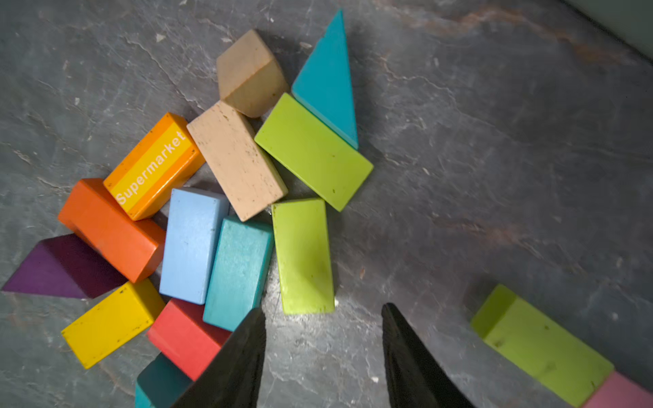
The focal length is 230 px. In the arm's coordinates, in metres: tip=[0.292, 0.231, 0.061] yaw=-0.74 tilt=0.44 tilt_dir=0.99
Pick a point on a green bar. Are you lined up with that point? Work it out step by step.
Green bar: at (298, 217)
Where the gripper would land: (326, 293)
Error right in the picture ≈ -0.016 m
Error up in the picture ≈ 0.040 m
Picture right, in the arm's axes = (cos(yaw), sin(yaw)) = (cos(-0.74), sin(-0.74)) = (0.738, -0.674)
Picture up, in the arm's axes = (-sin(yaw), cos(yaw)) = (0.674, 0.738)
Move = error right * picture right + error up * picture up = -0.016 * (0.738, -0.674) + 0.040 * (0.674, 0.738) = (0.015, 0.040) m
Goal = tip + move = (0.292, 0.231) + (0.015, 0.040) = (0.307, 0.271) m
Distance to move = sqrt(0.015^2 + 0.040^2) = 0.043 m
Lined up (within 0.02 m)? 0.043 >= 0.02, so no
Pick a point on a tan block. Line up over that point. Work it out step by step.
Tan block: at (252, 84)
Where the gripper would land: (326, 293)
Error right in the picture ≈ -0.033 m
Error up in the picture ≈ 0.098 m
Picture right, in the arm's axes = (cos(yaw), sin(yaw)) = (cos(-0.74), sin(-0.74)) = (0.738, -0.674)
Picture up, in the arm's axes = (-sin(yaw), cos(yaw)) = (0.674, 0.738)
Move = error right * picture right + error up * picture up = -0.033 * (0.738, -0.674) + 0.098 * (0.674, 0.738) = (0.042, 0.095) m
Goal = tip + move = (0.292, 0.231) + (0.042, 0.095) = (0.334, 0.326) m
Distance to move = sqrt(0.042^2 + 0.095^2) = 0.104 m
Lined up already (within 0.02 m)? 0.104 >= 0.02, so no
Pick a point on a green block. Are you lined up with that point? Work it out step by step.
Green block: at (296, 138)
Where the gripper would land: (326, 293)
Error right in the picture ≈ -0.017 m
Error up in the picture ≈ 0.079 m
Picture right, in the arm's axes = (cos(yaw), sin(yaw)) = (cos(-0.74), sin(-0.74)) = (0.738, -0.674)
Picture up, in the arm's axes = (-sin(yaw), cos(yaw)) = (0.674, 0.738)
Move = error right * picture right + error up * picture up = -0.017 * (0.738, -0.674) + 0.079 * (0.674, 0.738) = (0.041, 0.070) m
Goal = tip + move = (0.292, 0.231) + (0.041, 0.070) = (0.333, 0.301) m
Distance to move = sqrt(0.041^2 + 0.070^2) = 0.081 m
Lined up (within 0.02 m)? 0.081 >= 0.02, so no
